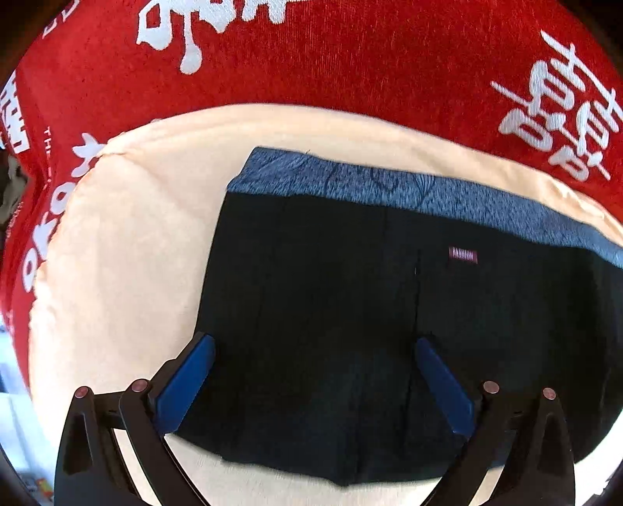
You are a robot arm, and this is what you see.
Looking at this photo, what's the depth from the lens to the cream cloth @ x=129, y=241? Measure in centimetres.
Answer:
15.6 cm
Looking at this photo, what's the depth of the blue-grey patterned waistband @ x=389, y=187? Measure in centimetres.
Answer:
14.6 cm
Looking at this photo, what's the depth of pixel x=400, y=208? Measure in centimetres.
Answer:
14.1 cm
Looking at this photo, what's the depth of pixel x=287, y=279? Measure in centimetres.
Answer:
13.0 cm
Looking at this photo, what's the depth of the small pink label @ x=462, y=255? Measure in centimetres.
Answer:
12.8 cm
